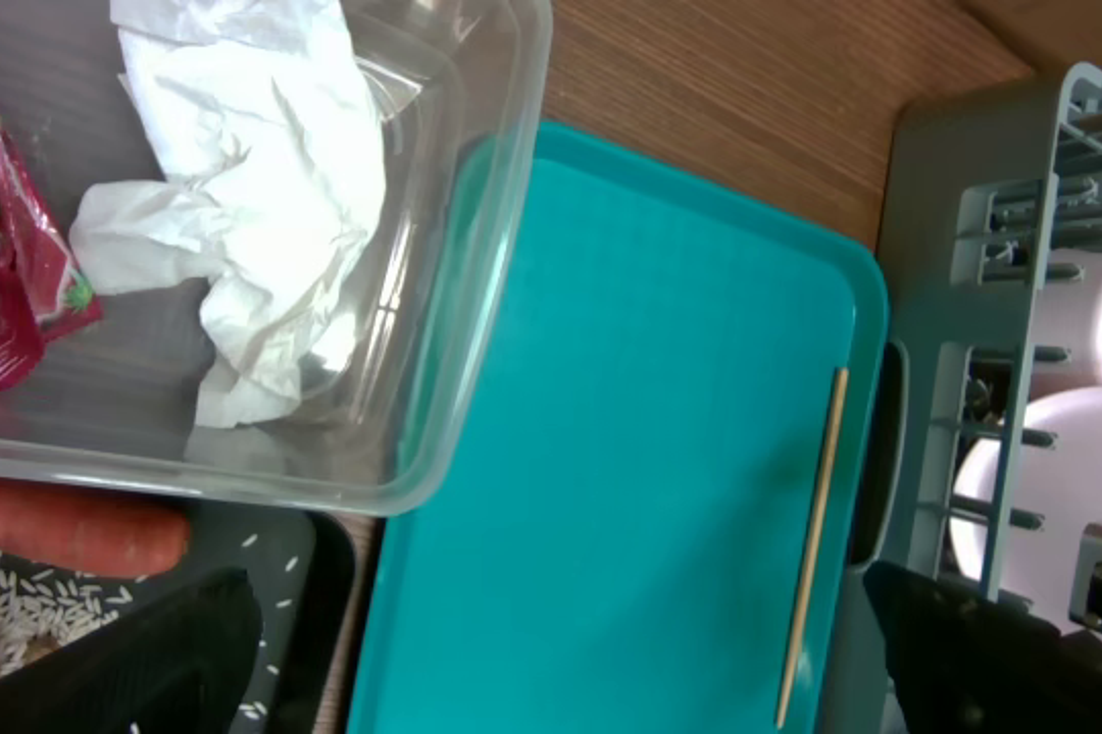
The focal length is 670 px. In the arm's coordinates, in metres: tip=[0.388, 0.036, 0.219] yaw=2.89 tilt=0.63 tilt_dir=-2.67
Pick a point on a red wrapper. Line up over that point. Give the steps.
Red wrapper: at (9, 298)
Spot straight below the gripper: (331, 419)
Gap right in the picture ≈ -0.105 m
Gap up in the picture ≈ 0.048 m
Picture right, in the arm's axes = (cos(yaw), sin(yaw)) = (cos(2.89), sin(2.89)) = (-0.969, 0.249)
Picture up, in the arm's axes = (-sin(yaw), cos(yaw)) = (-0.249, -0.969)
Move = gap right × picture right + gap up × picture up = -0.105 × (-0.969, 0.249) + 0.048 × (-0.249, -0.969) = (0.090, -0.073) m
Target = tip + move = (0.388, 0.036) + (0.090, -0.073) = (0.478, -0.037) m
Distance to move = √(0.090² + (-0.073)²) = 0.116 m
Lined up before the move (within 0.02 m)? 0.116 ≥ 0.02, so no
